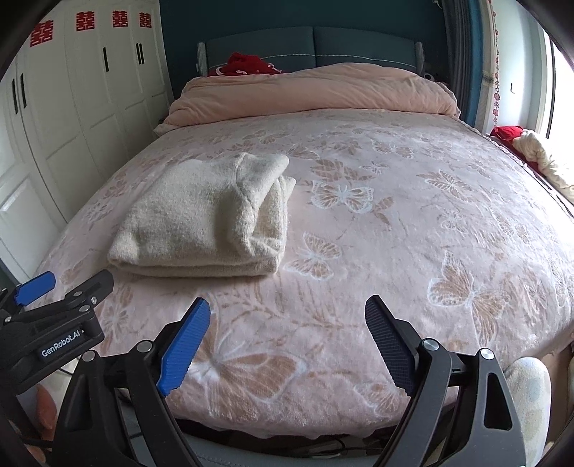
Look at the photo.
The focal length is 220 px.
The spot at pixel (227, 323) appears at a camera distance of 0.21 metres.
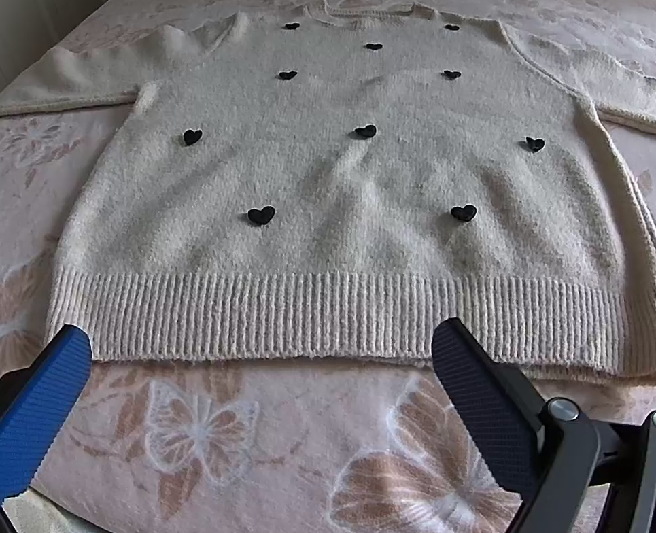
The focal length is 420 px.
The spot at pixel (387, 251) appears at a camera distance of 0.28 metres.
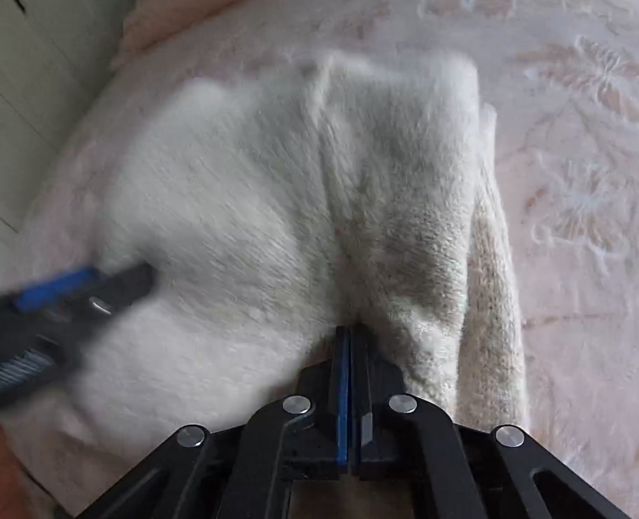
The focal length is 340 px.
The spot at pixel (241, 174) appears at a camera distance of 0.16 metres.
